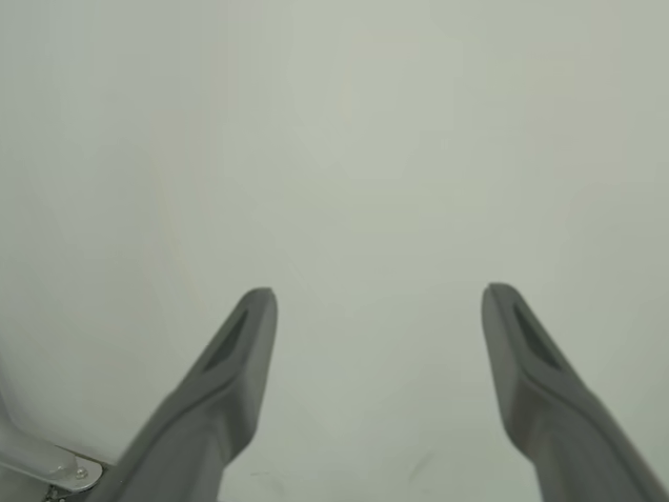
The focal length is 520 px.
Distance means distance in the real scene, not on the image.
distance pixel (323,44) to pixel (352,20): 2.7cm
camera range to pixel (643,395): 36.3cm
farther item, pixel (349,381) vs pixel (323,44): Pixel (349,381)
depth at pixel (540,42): 32.0cm
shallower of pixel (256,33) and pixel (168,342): Pixel (256,33)
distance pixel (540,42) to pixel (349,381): 30.7cm
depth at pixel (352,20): 36.2cm
